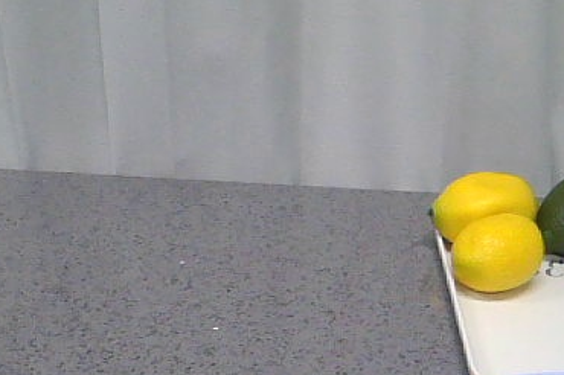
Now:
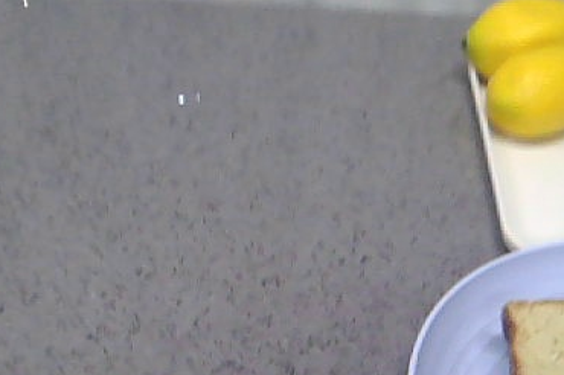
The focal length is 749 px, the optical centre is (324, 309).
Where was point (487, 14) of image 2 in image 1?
[449, 188]
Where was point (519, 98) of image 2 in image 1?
[480, 256]
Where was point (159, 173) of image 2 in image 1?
[160, 323]
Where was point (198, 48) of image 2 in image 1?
[198, 220]
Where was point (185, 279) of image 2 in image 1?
out of view
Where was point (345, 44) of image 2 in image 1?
[327, 217]
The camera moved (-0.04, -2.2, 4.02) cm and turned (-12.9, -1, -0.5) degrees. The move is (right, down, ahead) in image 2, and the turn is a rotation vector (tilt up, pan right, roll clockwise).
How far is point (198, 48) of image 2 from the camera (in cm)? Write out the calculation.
Same point in image 1: (198, 220)
Lens distortion: small
With the camera's turn undone = (198, 220) rotated by (12.9, 1, 0.5) degrees = (207, 41)
Shift in x = 207 − 198 = 9 px, too small to triangulate
Depth by eye ≈ 56.9 cm
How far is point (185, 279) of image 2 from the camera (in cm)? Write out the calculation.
Same point in image 1: out of view, so can't triangulate
Depth by eye ≈ 38.4 cm
